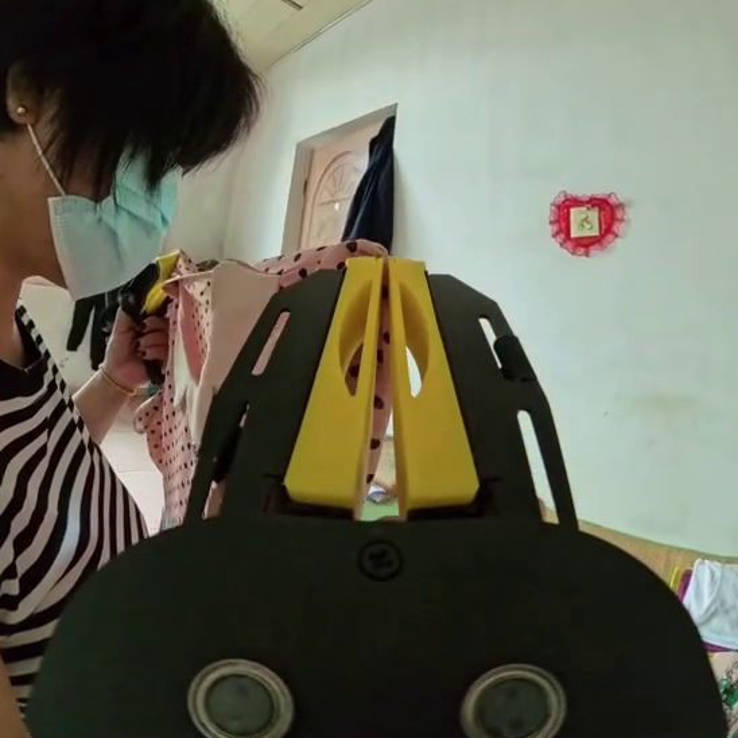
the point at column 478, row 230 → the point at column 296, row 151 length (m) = 2.003
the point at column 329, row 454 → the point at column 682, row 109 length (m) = 1.682
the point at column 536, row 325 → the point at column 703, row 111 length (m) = 1.104
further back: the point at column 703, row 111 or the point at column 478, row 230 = point at column 478, row 230
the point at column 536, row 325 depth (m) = 1.507
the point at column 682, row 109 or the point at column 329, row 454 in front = point at column 329, row 454
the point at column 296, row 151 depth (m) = 2.795
